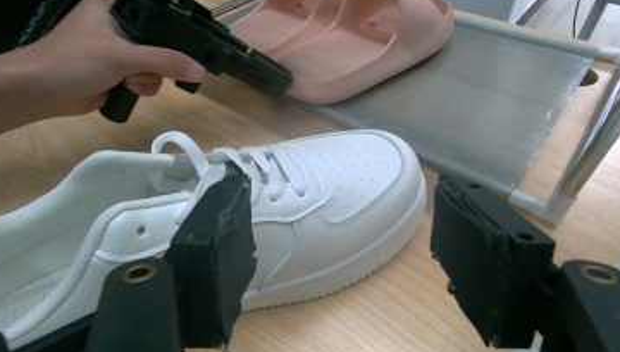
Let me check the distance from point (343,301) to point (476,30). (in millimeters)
384 mm
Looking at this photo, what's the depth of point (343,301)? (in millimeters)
226 mm
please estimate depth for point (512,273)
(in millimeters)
70 mm
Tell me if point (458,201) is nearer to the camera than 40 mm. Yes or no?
no
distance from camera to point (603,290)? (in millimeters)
61 mm
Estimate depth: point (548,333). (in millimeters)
69 mm
